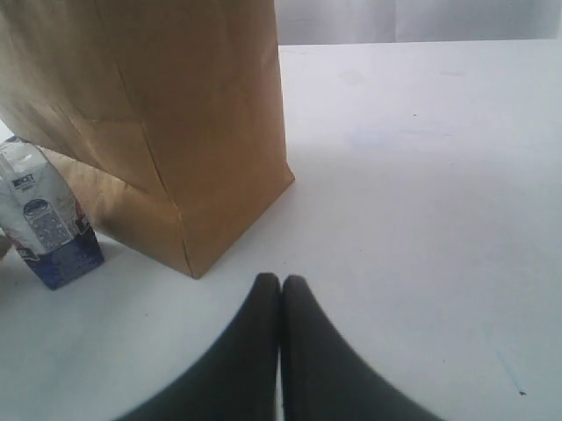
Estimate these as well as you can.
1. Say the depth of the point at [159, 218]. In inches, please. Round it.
13 inches
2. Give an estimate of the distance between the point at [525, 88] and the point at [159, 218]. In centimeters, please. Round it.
44 centimeters
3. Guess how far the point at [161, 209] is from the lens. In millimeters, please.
311 millimeters
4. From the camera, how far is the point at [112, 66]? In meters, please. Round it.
0.23 meters
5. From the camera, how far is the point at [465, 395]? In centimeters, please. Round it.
25 centimeters
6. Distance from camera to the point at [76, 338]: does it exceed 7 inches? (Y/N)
Y
